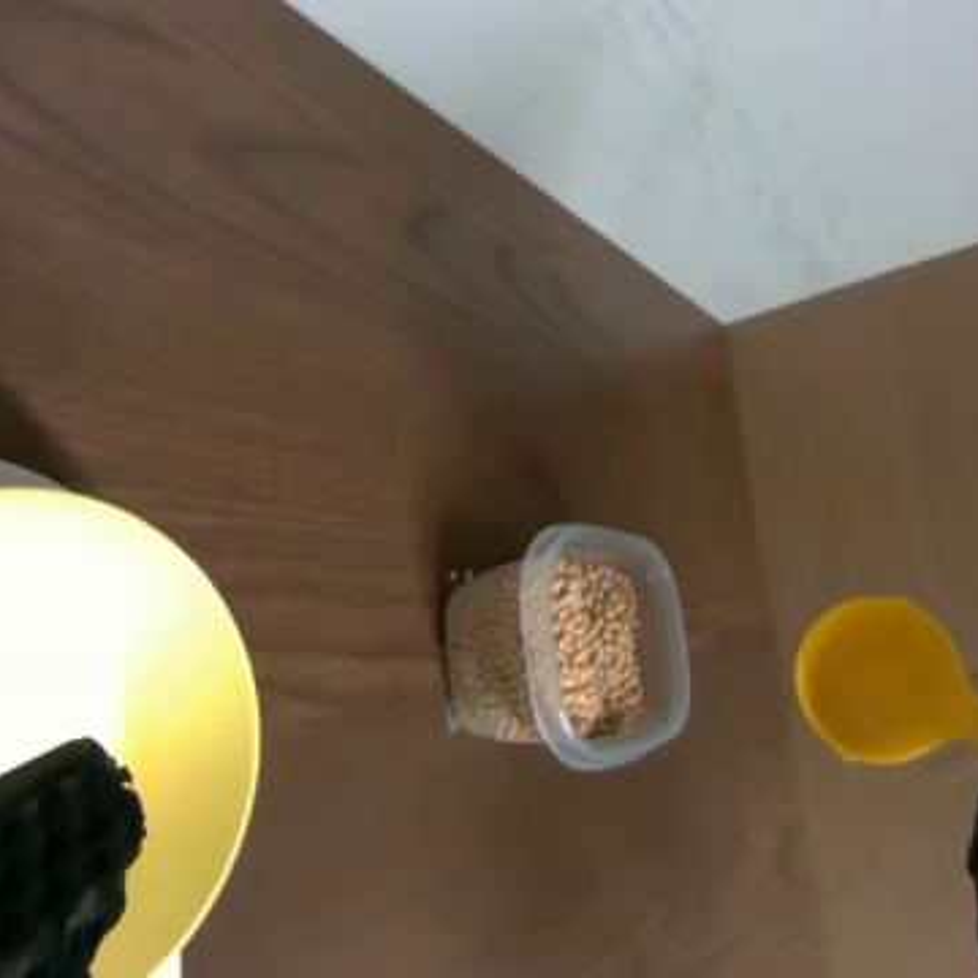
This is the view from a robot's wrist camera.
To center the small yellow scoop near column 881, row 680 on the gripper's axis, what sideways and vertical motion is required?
right: 12.8 centimeters; down: 15.4 centimeters

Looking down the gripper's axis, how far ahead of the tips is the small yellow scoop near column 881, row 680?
21.5 centimeters

